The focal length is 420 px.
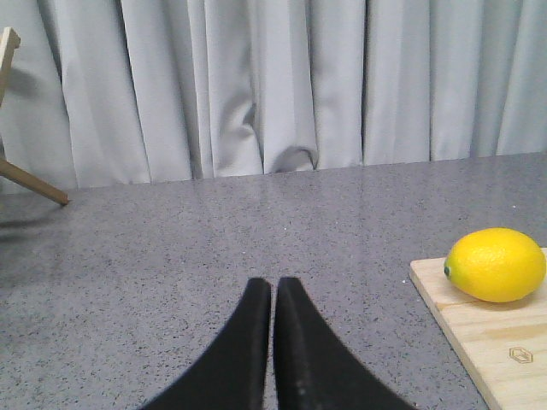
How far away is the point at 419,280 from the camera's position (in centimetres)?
42.3

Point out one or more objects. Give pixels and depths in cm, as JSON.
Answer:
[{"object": "wooden stand", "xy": [17, 171], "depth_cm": 57.3}, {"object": "lemon", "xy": [495, 264], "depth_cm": 35.7}]

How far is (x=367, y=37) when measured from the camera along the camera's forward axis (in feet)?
2.226

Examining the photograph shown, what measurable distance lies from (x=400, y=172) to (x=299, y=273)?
335 millimetres

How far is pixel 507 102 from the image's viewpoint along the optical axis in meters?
0.724

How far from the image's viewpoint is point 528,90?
0.711m

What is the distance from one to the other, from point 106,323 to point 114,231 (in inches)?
7.76

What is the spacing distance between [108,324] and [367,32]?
55.8 centimetres

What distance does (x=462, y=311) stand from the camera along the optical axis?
1.234ft

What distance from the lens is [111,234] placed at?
0.588 m

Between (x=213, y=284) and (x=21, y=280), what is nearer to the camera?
(x=213, y=284)

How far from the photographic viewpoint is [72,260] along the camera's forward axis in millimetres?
533

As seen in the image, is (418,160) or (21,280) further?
(418,160)

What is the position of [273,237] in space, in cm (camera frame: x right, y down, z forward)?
(0.0, 6.5, 55.3)

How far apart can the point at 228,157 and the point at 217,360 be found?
2.240ft

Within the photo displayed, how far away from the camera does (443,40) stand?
2.258 ft

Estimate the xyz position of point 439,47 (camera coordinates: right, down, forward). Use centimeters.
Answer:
(27.1, -23.0, 69.5)

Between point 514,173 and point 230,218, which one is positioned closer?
point 230,218
